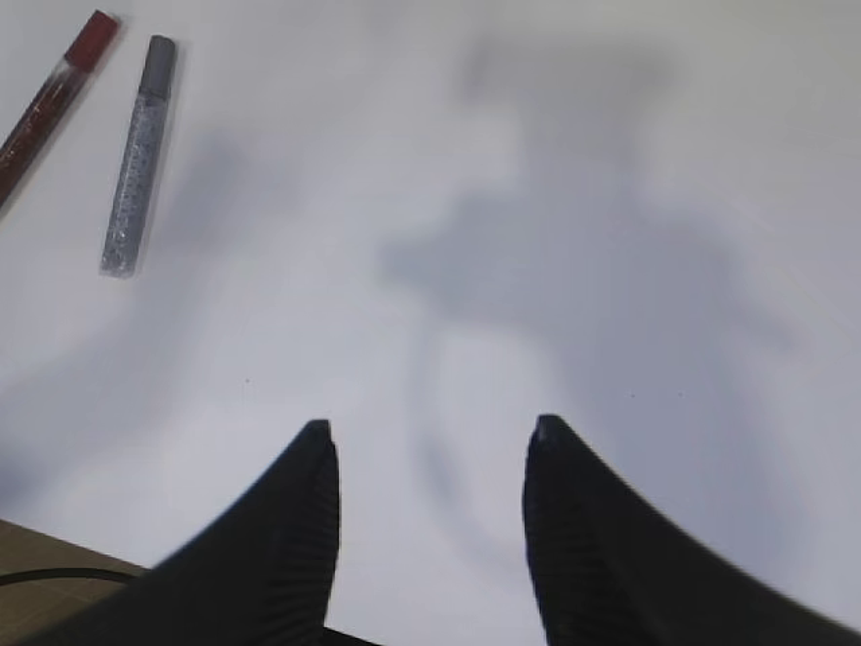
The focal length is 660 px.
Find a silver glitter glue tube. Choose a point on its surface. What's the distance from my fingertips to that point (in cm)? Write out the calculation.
Where the fingertips would meet: at (427, 434), depth ≈ 12.1 cm
Silver glitter glue tube: at (136, 182), depth ≈ 35.7 cm
Forward = object depth - fingertip depth = 35.7 - 12.1 = 23.6 cm
Right of the fingertips ≈ -15.8 cm
Down from the fingertips ≈ -8.7 cm
Distance = √(forward² + right² + down²) = √(23.6² + (-15.8)² + (-8.7)²) = 29.7 cm
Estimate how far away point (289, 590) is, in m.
0.084
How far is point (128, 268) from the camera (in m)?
0.358
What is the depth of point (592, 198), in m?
0.327
